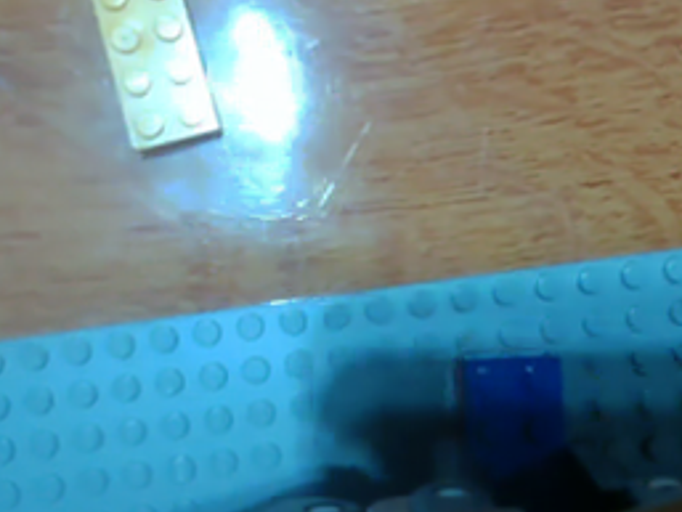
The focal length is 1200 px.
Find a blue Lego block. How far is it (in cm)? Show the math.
Pixel: (513, 385)
Opposite edges: (509, 356), (518, 469)
Apparent size = sqrt((518 - 509)^2 + (469 - 356)^2) = 113 px
Actual size ≈ 1.9 cm
Depth = focal length * actual size / apparent size = 1200 * 1.9 / 113 = 20.2 cm
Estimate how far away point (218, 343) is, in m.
0.219
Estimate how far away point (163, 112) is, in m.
0.217
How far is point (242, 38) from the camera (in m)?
0.226
